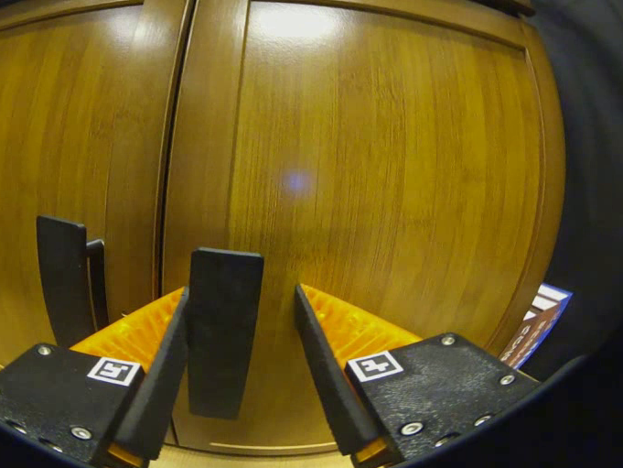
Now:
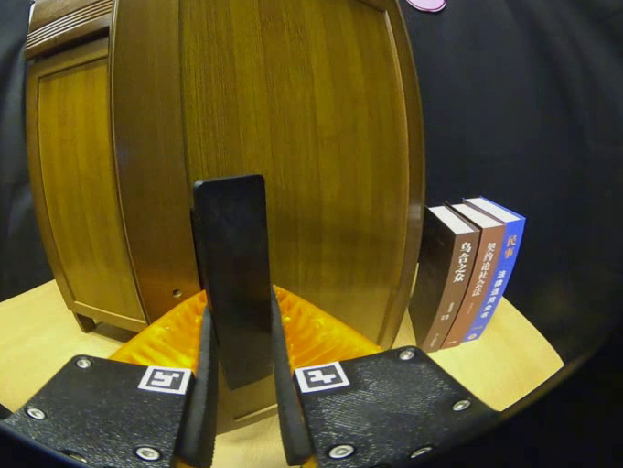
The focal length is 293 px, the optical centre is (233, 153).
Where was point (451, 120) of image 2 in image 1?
hidden
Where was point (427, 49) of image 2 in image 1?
hidden
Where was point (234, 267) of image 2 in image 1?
moved
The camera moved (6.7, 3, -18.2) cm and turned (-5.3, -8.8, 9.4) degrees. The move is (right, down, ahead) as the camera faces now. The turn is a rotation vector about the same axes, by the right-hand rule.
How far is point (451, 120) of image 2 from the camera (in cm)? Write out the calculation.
Match in image 1: hidden, so can't triangulate
Estimated depth ≈ 66.1 cm
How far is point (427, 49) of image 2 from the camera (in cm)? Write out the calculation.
Match in image 1: hidden, so can't triangulate
Estimated depth ≈ 66.7 cm
